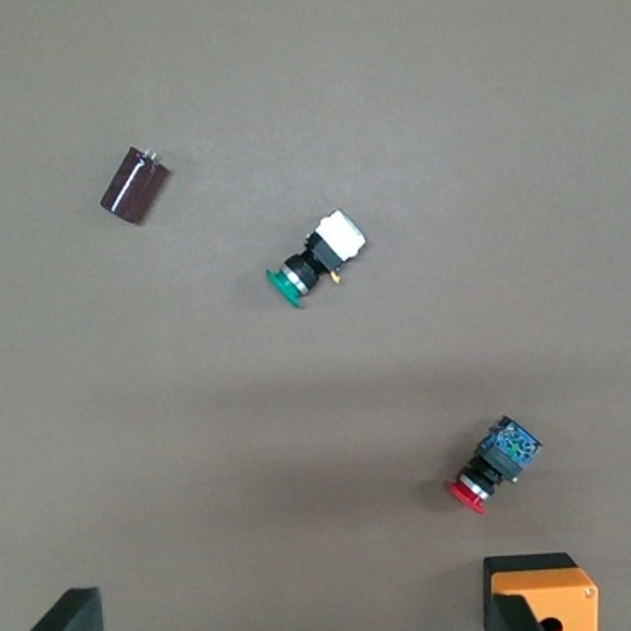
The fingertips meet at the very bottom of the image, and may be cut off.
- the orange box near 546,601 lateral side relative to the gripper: Right
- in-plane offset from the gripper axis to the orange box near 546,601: Right: 6.8 in, down: 6.5 in
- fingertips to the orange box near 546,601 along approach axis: 13.2 in
